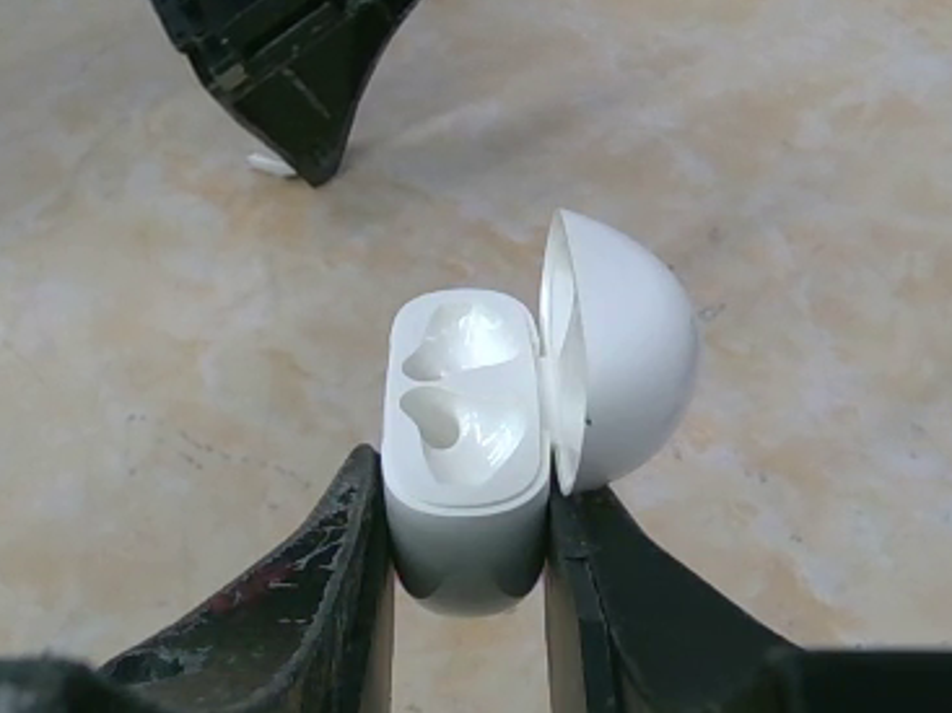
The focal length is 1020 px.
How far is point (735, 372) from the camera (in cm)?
34.1
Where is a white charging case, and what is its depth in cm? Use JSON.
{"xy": [509, 403], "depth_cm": 12.8}
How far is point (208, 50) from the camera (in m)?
0.306
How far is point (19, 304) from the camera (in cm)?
36.5
